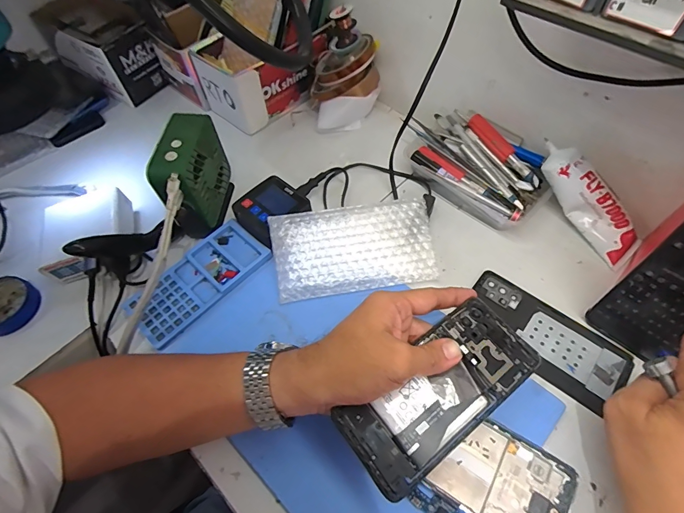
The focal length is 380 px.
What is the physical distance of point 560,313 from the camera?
1.266ft

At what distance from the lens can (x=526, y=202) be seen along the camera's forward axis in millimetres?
447

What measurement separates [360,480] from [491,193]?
0.33 metres

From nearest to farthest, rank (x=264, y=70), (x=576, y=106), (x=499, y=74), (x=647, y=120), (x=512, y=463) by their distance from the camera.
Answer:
(x=512, y=463), (x=647, y=120), (x=576, y=106), (x=499, y=74), (x=264, y=70)

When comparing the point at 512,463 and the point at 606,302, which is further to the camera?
the point at 606,302

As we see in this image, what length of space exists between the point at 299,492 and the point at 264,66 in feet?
1.56

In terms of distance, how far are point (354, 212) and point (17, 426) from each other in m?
0.33

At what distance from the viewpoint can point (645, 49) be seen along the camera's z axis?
227 mm

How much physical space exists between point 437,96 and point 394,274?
0.26 metres

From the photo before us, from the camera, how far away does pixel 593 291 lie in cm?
39.5

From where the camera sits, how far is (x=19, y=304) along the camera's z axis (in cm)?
41.0

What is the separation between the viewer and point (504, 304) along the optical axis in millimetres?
393

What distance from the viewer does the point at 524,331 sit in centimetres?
37.7

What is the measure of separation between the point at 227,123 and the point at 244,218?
25.0 cm

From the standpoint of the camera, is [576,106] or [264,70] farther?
[264,70]

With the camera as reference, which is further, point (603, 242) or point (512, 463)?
point (603, 242)

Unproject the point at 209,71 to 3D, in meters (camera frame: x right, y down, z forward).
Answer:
(-0.177, -0.248, 0.507)

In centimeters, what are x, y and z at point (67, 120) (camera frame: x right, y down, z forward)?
(-39.3, -19.4, 54.2)

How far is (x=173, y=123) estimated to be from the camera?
0.39m

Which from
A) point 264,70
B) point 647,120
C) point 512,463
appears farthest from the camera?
point 264,70

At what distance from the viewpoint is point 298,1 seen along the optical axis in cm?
46.3

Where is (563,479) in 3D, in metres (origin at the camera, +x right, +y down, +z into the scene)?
(0.175, 0.176, 0.298)

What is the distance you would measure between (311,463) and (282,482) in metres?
0.03
